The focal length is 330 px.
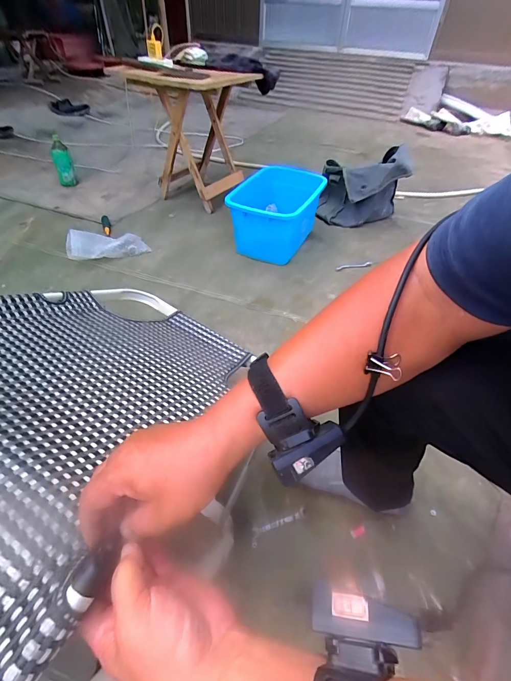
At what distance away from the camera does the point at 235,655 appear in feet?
0.734

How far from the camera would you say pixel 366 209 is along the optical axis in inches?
54.73

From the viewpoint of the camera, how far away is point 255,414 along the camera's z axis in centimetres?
26.8

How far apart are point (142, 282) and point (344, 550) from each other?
0.950 metres

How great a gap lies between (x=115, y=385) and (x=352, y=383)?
0.394 metres

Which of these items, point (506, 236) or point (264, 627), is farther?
point (264, 627)

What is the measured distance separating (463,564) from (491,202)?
25.63 inches

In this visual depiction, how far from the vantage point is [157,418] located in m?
0.493

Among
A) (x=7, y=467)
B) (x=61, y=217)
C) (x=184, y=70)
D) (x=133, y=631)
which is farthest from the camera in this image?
(x=61, y=217)

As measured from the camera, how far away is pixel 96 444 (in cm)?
42.0

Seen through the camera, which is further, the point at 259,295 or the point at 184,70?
the point at 184,70

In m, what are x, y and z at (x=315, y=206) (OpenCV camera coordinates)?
(0.249, -0.557, 1.388)

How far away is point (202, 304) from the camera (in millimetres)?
1047

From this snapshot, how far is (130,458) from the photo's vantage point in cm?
26.3

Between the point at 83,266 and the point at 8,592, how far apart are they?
1094 mm

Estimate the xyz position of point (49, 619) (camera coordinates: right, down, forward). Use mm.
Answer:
(-145, 196, 235)

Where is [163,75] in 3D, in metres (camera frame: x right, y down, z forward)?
(-0.310, -0.896, 1.131)

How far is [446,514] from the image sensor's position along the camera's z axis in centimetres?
65.7

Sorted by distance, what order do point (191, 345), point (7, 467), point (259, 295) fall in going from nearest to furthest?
1. point (7, 467)
2. point (191, 345)
3. point (259, 295)

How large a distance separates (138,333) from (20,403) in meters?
0.280

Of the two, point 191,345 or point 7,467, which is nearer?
point 7,467

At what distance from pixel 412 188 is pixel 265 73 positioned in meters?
0.863

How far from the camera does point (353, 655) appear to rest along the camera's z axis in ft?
0.697
